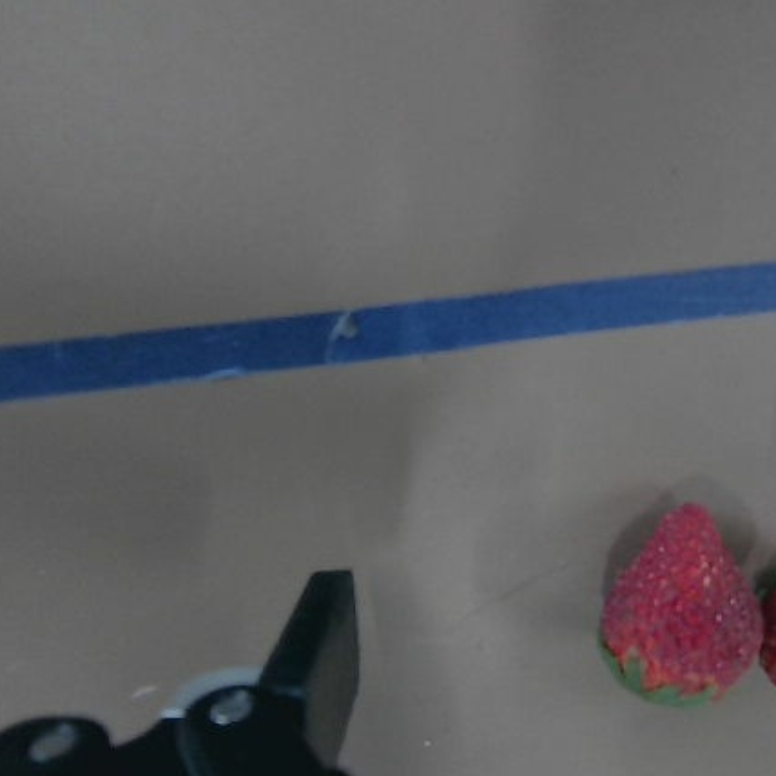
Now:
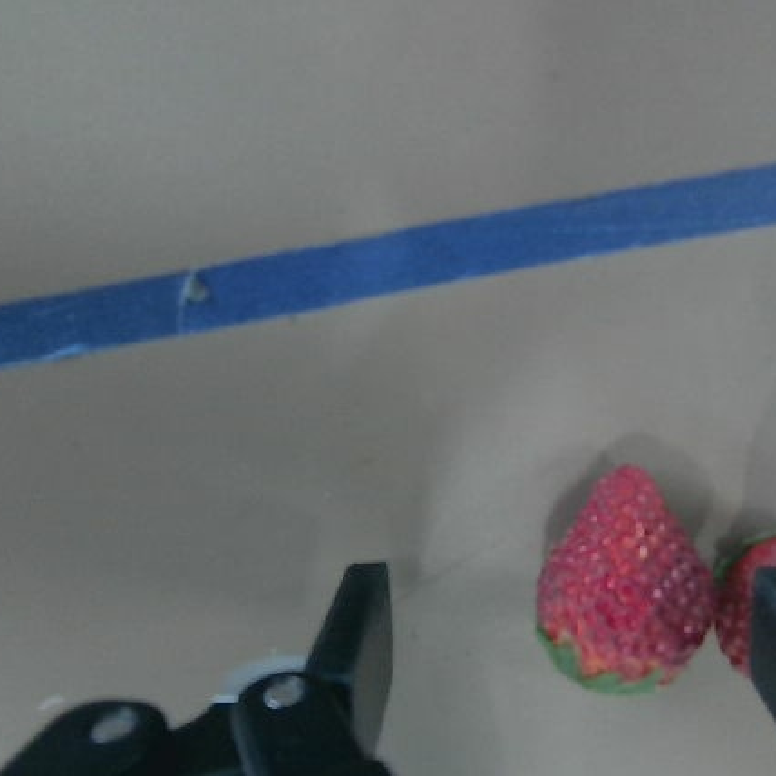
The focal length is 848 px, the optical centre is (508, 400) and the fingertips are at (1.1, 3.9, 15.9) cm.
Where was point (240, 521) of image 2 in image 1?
[344, 535]
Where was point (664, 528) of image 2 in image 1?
[723, 560]
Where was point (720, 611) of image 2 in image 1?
[767, 636]
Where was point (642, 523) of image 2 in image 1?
[706, 555]
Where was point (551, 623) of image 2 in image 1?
[618, 640]
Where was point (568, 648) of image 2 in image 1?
[634, 663]
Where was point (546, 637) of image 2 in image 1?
[610, 653]
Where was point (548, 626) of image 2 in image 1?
[614, 643]
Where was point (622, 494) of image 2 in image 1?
[688, 528]
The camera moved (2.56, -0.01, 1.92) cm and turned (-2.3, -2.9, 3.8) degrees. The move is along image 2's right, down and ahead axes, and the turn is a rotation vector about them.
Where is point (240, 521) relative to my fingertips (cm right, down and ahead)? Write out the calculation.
Match in image 1: (344, 535)
Lens distortion: small
Without the rotation = (344, 535) rotated by (2.3, 2.9, -3.8) degrees = (397, 508)
Shift in x = 397 - 240 = 157 px
Pixels from centre = 397 - 508 = -111 px
Depth = (focal length × move right - pixels from centre × move ahead) / shift = (848 × 2.56 - (-111) × 1.92) / 157 = (2170.88 - (-213.12)) / 157 = 2384 / 157 = 15.2 cm
Right of the camera = (x - centre x) × depth / focal length = (240 - 508) × 15.2 / 848 = -4.8 cm
Down from the camera = (y - centre y) × depth / focal length = (521 - 400) × 15.2 / 848 = 2.2 cm
Offset = (right, down, depth) - fingertips = (-4.8, 2.2, 15.2) - (1.1, 3.9, 15.9) = (-5.9, -1.7, -0.7) cm
Between the fingers? no
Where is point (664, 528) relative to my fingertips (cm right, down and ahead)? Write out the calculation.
Match in image 1: (723, 560)
Lens distortion: small
Without the rotation = (723, 560) rotated by (2.3, 2.9, -3.8) degrees = (777, 511)
Shift in x = 777 - 664 = 113 px
Pixels from centre = 777 - 508 = 269 px
Depth = (focal length × move right - pixels from centre × move ahead) / shift = (848 × 2.56 - 269 × 1.92) / 113 = (2170.88 - 516.48) / 113 = 1654.4 / 113 = 14.6 cm
Right of the camera = (x - centre x) × depth / focal length = (664 - 508) × 14.6 / 848 = 2.7 cm
Down from the camera = (y - centre y) × depth / focal length = (528 - 400) × 14.6 / 848 = 2.2 cm
Offset = (right, down, depth) - fingertips = (2.7, 2.2, 14.6) - (1.1, 3.9, 15.9) = (1.6, -1.7, -1.3) cm
Between the fingers? no
